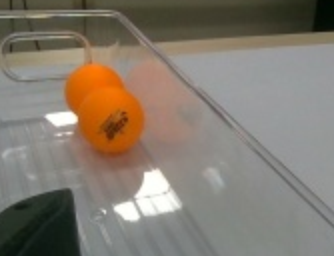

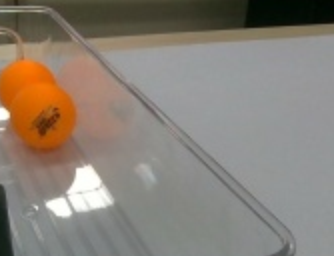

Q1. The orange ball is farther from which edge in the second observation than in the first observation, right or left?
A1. right

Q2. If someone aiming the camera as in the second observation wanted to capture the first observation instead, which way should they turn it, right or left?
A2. left

